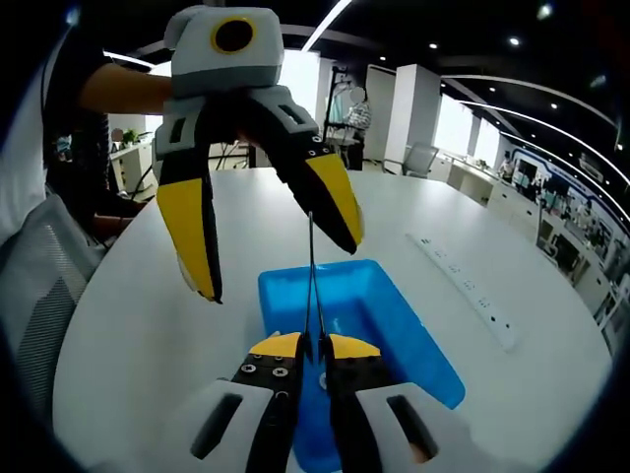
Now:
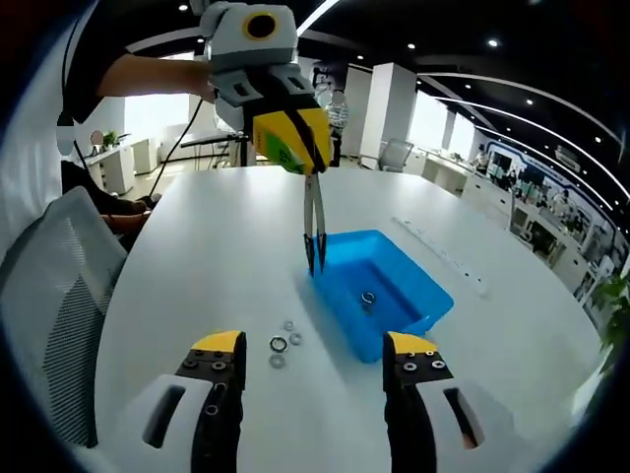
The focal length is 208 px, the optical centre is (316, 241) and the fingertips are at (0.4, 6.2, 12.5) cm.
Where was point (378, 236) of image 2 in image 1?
[374, 270]
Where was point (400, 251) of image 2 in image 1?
[400, 297]
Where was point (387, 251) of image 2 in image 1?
[384, 293]
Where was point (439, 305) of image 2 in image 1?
[449, 395]
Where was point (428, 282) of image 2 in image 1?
[433, 350]
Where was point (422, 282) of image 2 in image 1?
[426, 349]
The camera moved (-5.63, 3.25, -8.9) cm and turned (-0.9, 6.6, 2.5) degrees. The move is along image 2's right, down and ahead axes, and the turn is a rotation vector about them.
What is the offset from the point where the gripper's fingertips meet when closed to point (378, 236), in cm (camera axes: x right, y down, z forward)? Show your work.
Same point in image 1: (374, 270)
Lens distortion: small
With the camera's turn undone = (374, 270) rotated by (0.9, -6.6, -2.5) degrees = (350, 264)
Parallax in x = 350 - 378 = -28 px
Pixels from centre = 350 - 316 = 34 px
Depth = (focal length · move right - pixels from centre · move ahead) / parallax = (208 · (-5.63) - 34 · (-8.9)) / (-28) = (-1171.04 - (-302.6)) / (-28) = -868.44 / (-28) = 31.0 cm
Right of the camera ≈ 9.5 cm
Down from the camera ≈ -0.6 cm
From the fingertips = (right, down, depth) - fingertips = (9.5, -0.6, 31.0) - (0.4, 6.2, 12.5) = (9.1, -6.8, 18.5) cm
Between the fingers? no
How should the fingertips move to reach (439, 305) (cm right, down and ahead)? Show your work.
Same point in image 1: (449, 395)
Lens distortion: too large to triangulate
Estimated depth ≈ 21.0 cm
Right of the camera ≈ 14.8 cm
Down from the camera ≈ 7.8 cm
From the fingertips = (right, down, depth) - fingertips = (14.8, 7.8, 21.0) - (0.4, 6.2, 12.5) = (14.4, 1.6, 8.5) cm
Between the fingers? no
